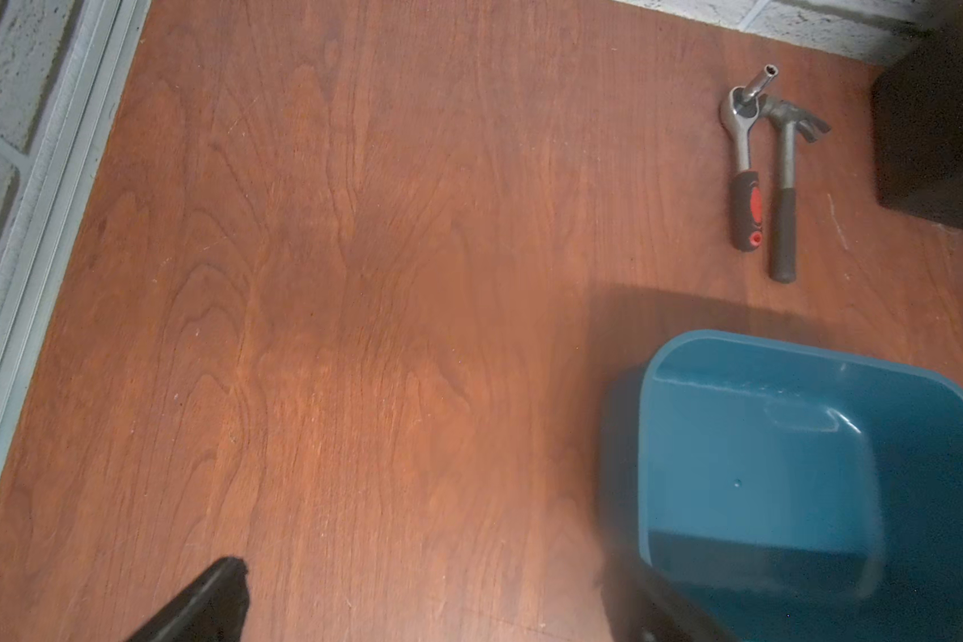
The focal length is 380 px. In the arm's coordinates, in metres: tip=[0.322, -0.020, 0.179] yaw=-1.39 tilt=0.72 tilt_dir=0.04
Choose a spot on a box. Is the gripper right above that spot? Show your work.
Box: at (777, 459)
Where the gripper would land: (401, 489)
Offset right in the image ~ 0.286 m
Offset up in the image ~ 0.016 m
Image right, in the arm's axes = (cos(yaw), sin(yaw)) = (cos(-1.39), sin(-1.39)) = (0.180, -0.984)
Image up, in the arm's axes = (-sin(yaw), cos(yaw)) = (0.984, 0.180)
Move = offset right * image right + offset up * image up = 0.286 * (0.180, -0.984) + 0.016 * (0.984, 0.180) = (0.067, -0.279) m
New position = tip + move = (0.322, -0.020) + (0.067, -0.279) = (0.389, -0.299) m
Distance to move = sqrt(0.067**2 + (-0.279)**2) = 0.287 m
Lined up (within 0.02 m)? 0.287 >= 0.02, so no
